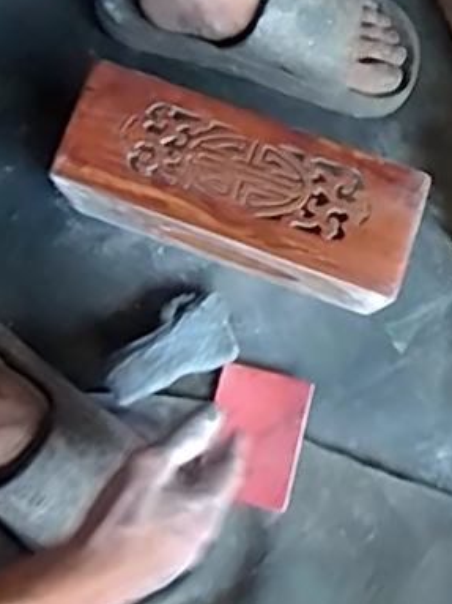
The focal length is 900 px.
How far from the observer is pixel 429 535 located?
0.73m

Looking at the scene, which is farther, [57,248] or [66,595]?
[57,248]

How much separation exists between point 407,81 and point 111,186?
28.1 centimetres

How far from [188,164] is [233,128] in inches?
1.65

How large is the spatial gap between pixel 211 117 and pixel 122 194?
8.5 cm

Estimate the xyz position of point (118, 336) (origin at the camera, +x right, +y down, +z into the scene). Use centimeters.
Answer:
(-8.7, 2.7, 74.1)

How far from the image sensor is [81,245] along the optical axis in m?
0.75

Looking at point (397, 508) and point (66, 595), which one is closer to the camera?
point (66, 595)

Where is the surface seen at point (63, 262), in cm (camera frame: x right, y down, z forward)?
(-13.4, -3.3, 74.6)

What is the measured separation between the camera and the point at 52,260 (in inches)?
29.37

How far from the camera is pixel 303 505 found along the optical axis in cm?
72.3

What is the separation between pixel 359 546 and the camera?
0.73m

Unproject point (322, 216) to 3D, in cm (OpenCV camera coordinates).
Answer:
(6.8, -6.0, 63.1)

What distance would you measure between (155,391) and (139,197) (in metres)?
0.17

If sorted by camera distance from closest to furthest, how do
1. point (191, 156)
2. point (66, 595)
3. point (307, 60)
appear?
point (66, 595) → point (191, 156) → point (307, 60)

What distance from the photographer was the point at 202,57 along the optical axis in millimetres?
746

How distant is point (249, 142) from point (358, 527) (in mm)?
314

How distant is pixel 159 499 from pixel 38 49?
1.379 feet

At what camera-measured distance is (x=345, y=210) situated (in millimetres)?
630

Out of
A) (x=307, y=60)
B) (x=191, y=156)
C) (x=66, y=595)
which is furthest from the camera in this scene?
(x=307, y=60)

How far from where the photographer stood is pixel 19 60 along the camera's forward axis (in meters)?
0.76

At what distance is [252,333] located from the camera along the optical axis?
73.3cm

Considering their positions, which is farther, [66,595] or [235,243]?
[235,243]
